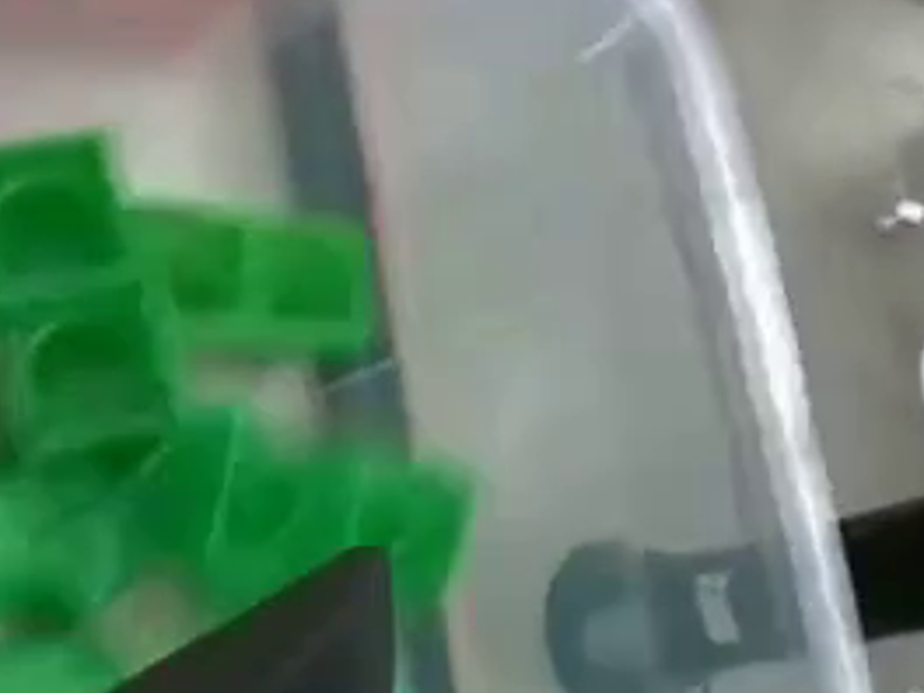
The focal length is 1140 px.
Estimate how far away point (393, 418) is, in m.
0.34
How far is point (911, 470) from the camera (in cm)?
209.2
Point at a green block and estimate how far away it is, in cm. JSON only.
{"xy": [274, 278], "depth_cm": 29.5}
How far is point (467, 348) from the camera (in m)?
0.32
